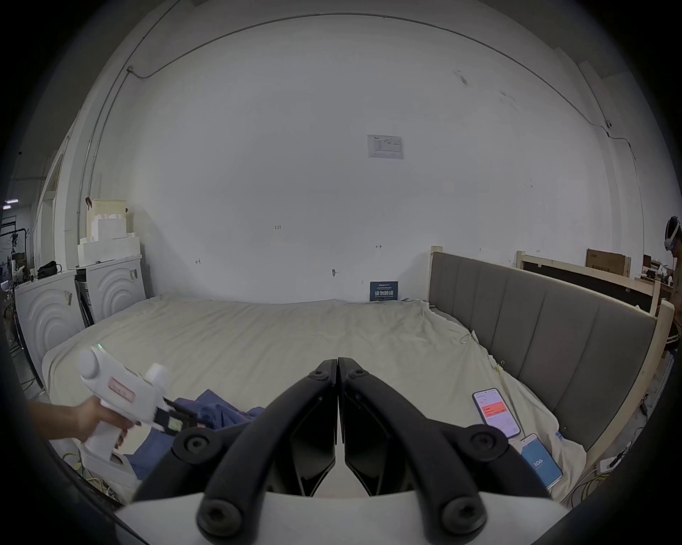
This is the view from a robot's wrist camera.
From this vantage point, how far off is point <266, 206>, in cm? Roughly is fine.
115 cm
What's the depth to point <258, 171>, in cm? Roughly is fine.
111 cm
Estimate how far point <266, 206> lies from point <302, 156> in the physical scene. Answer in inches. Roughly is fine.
15 in
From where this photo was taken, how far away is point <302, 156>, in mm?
1093 mm
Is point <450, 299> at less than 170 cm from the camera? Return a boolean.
true
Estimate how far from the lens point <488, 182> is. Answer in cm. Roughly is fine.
109 cm
